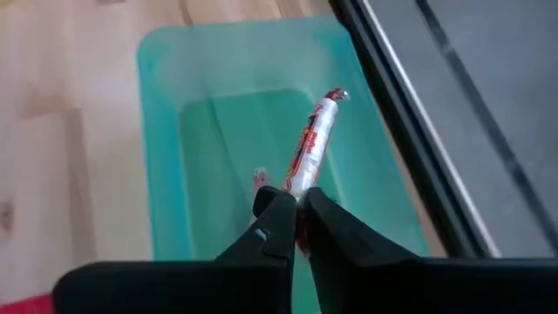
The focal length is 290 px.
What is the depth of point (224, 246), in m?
0.19
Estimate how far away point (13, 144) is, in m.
0.19
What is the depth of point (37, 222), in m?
0.18
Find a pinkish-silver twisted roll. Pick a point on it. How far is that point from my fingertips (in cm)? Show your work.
Where the fingertips would meet: pixel (305, 204), depth ≈ 10.9 cm
Pinkish-silver twisted roll: pixel (315, 139), depth ≈ 11.6 cm
Ahead = object depth - fingertip depth = 11.6 - 10.9 = 0.7 cm
Right of the fingertips ≈ 0.5 cm
Down from the fingertips ≈ -2.5 cm
Distance = sqrt(ahead^2 + right^2 + down^2) = sqrt(0.7^2 + 0.5^2 + (-2.5)^2) = 2.6 cm
